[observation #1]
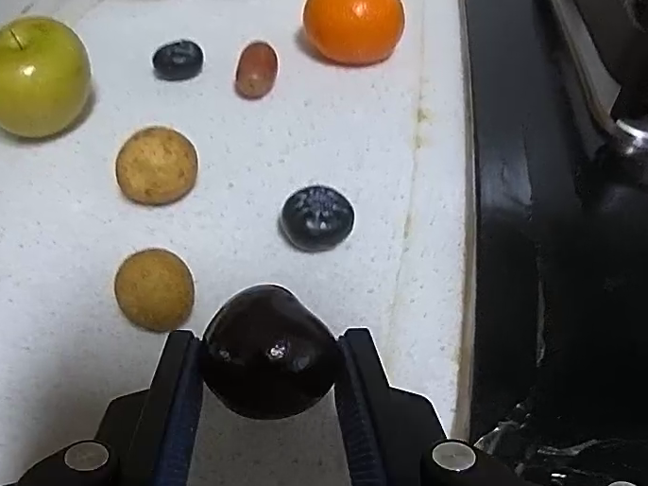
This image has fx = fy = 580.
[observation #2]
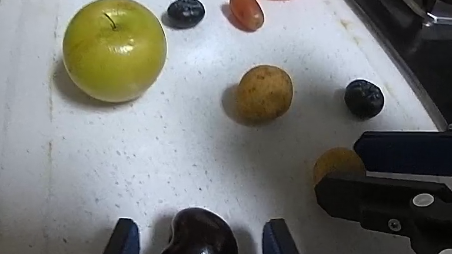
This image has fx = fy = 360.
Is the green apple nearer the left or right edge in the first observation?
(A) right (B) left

(B)

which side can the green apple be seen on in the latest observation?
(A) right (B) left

(B)

